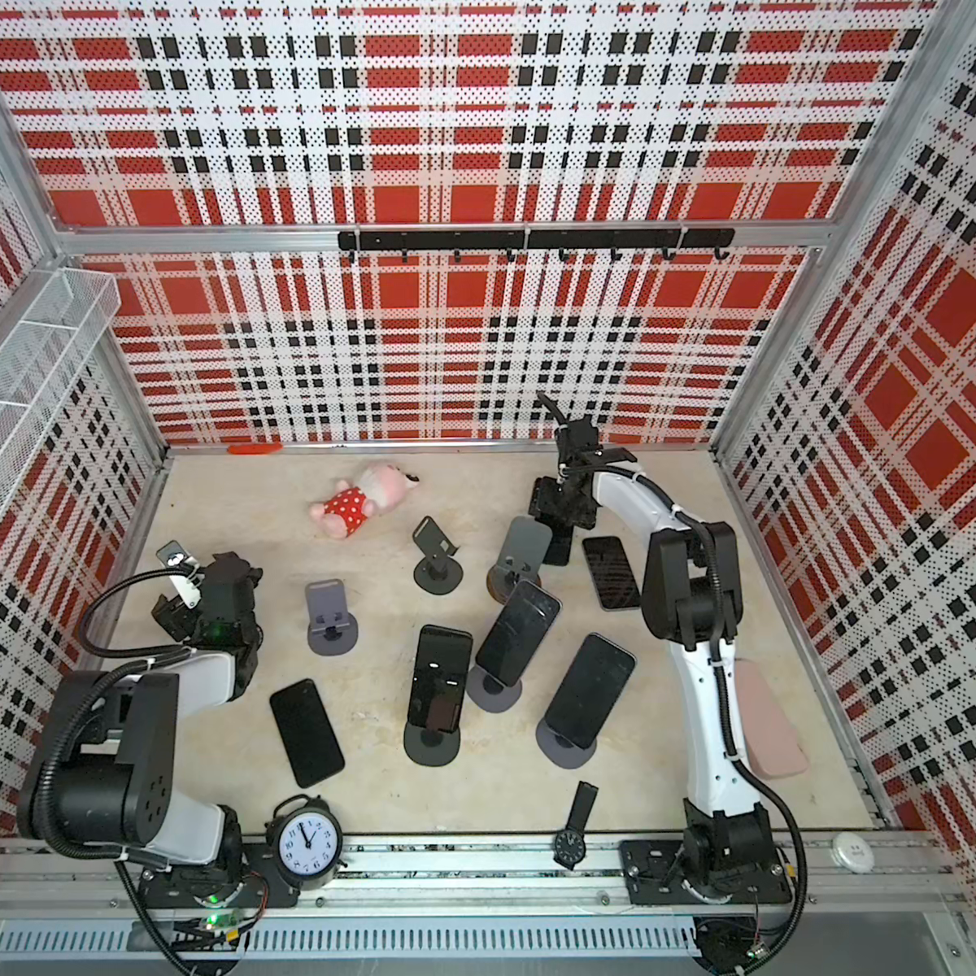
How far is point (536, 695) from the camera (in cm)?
90.0
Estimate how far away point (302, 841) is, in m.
0.747
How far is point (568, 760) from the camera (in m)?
0.838
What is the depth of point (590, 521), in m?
1.010
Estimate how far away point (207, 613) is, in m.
0.718
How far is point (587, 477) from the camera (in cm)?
84.2
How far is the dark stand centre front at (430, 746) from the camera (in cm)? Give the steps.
Edges: (401, 742), (460, 751)
Physical span ≈ 8.6 cm
Span in pixels = √((460 - 401)² + (751 - 742)²) = 60 px
Focal length ≈ 600 px
Depth = focal length × physical span / span in pixels = 600 × 8.6 / 60 = 86.0 cm
